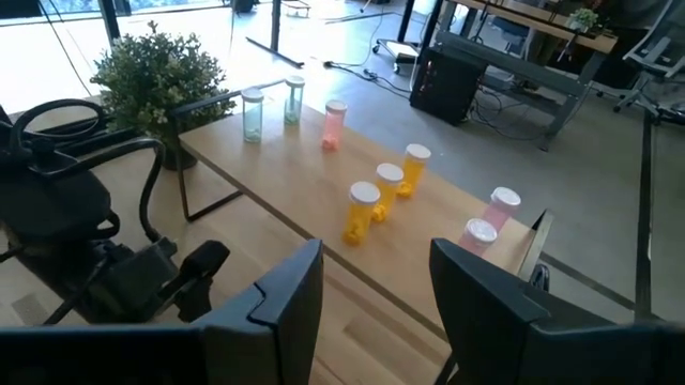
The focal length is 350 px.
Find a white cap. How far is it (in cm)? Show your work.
Pixel: (365, 193)
Edges: (350, 193), (379, 193)
Size in the image = 379 - 350 = 29 px
True size ≈ 2.6 cm
Depth = focal length * true size / size in the image = 350 * 2.6 / 29 = 31.4 cm
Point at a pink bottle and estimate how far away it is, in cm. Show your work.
Pixel: (478, 236)
Edges: (464, 230), (491, 243)
Size in the image = sqrt((491 - 464)^2 + (243 - 230)^2) = 30 px
True size ≈ 2.4 cm
Depth = focal length * true size / size in the image = 350 * 2.4 / 30 = 28.0 cm
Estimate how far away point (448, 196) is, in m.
0.426
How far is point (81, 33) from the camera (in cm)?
246.0
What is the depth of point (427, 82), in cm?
272.3
